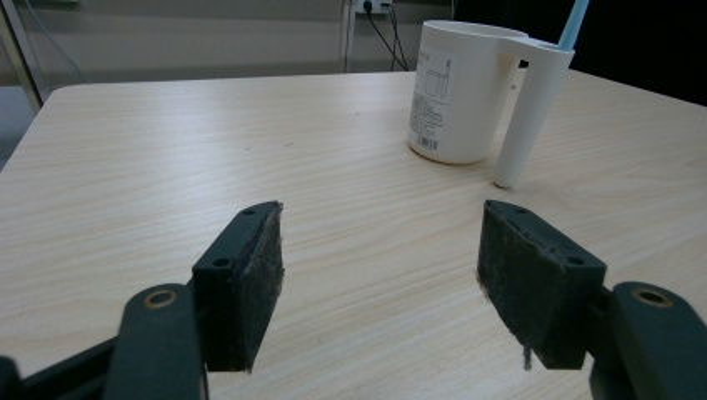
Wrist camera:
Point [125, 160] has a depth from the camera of two hundred thirty-eight millimetres.
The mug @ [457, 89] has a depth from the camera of two hundred forty-six millimetres.
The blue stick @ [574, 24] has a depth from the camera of two hundred two millimetres.
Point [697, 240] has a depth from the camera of two hundred twenty-six millimetres.
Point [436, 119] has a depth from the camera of two hundred sixty-three millimetres.
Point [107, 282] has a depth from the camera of one hundred fifty-one millimetres.
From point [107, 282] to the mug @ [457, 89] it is two hundred twenty-eight millimetres.
